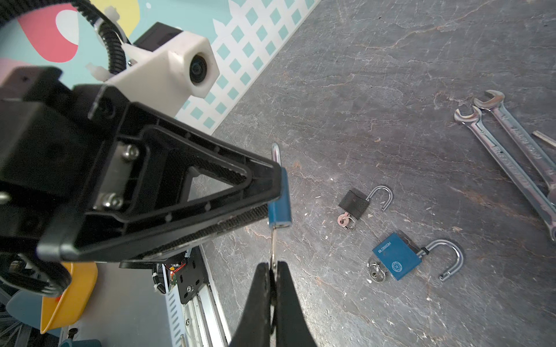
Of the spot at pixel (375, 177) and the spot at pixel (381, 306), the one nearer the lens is the spot at pixel (381, 306).
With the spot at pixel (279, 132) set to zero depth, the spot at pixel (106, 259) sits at -35.1 centimeters.
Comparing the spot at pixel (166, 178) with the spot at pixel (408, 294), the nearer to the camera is the spot at pixel (166, 178).
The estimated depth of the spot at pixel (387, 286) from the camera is 23.2 centimeters.
